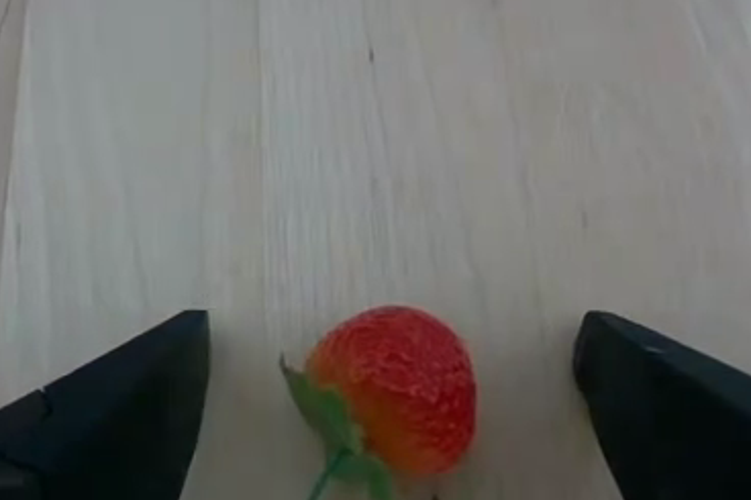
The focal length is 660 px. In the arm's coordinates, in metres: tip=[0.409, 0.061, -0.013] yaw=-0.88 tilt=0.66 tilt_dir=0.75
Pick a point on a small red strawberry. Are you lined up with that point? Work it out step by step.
Small red strawberry: at (390, 388)
Going straight down, the gripper lands at: (401, 342)
Offset right in the picture: about -0.002 m
Offset up in the picture: about -0.009 m
Picture right, in the arm's axes = (cos(yaw), sin(yaw)) = (cos(-0.88), sin(-0.88)) = (0.637, -0.771)
Picture up, in the arm's axes = (-sin(yaw), cos(yaw)) = (0.771, 0.637)
Move = offset right * picture right + offset up * picture up = -0.002 * (0.637, -0.771) + (-0.009) * (0.771, 0.637) = (-0.008, -0.004) m
Target = tip + move = (0.409, 0.061) + (-0.008, -0.004) = (0.401, 0.057) m
Distance to move = sqrt((-0.008)^2 + (-0.004)^2) = 0.009 m
Lined up (within 0.02 m)? 0.009 < 0.02, so yes
